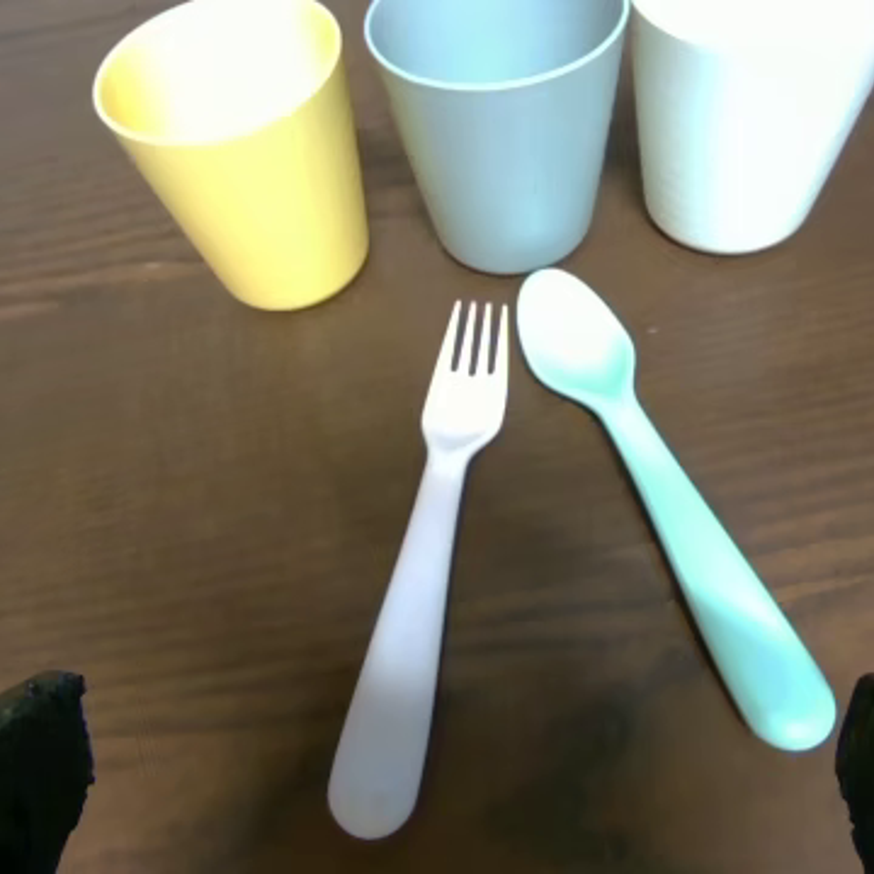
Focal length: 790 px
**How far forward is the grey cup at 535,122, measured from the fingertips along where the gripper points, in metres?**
0.168 metres

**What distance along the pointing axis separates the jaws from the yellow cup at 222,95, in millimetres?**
221 millimetres

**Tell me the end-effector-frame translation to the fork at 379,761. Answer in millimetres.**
Left 18 millimetres, down 85 millimetres and forward 69 millimetres

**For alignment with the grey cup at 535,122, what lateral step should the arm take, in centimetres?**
Right 2.3 centimetres

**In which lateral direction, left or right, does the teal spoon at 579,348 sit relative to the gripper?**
Right

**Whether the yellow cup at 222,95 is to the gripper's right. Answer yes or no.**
No

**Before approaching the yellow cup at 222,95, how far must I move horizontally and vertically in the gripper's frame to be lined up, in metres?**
Left 0.079 metres and up 0.059 metres

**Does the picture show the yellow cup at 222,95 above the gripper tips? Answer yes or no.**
Yes

